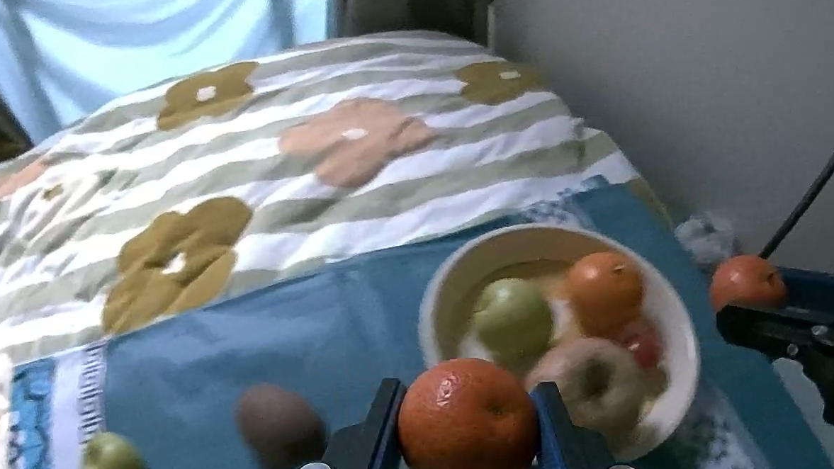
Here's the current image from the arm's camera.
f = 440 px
**Question:** If I want a cropped picture showing the small red tomato @ (640, 338) without the green apple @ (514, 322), should I cut from the right or left side?
**Answer:** left

**Question:** Which way in the image would the green apple need to slide to cover the small red tomato @ (640, 338), left or right?
**Answer:** right

